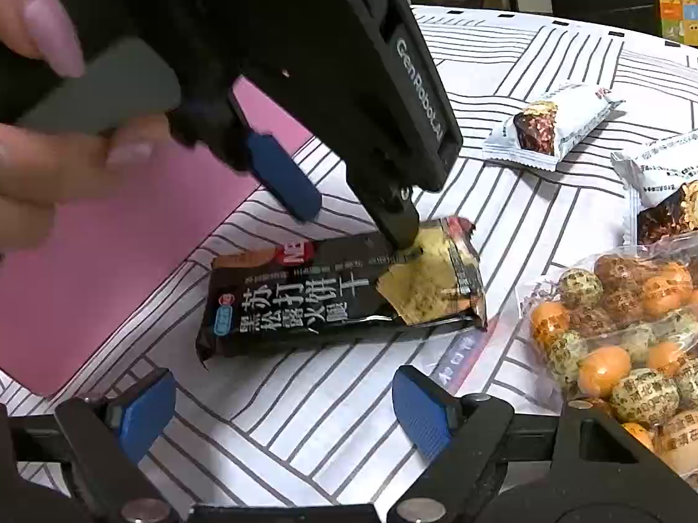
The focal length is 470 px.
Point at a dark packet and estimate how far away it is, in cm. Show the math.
Pixel: (297, 293)
Edge pixels: (207, 301), (478, 271)
Size in the image = sqrt((478 - 207)^2 + (301 - 271)^2) = 273 px
Physical size: about 11.2 cm
Depth = focal length * physical size / size in the image = 470 * 11.2 / 273 = 19.3 cm
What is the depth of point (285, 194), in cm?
20.9
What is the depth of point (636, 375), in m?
0.100
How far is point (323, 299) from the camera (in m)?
0.182
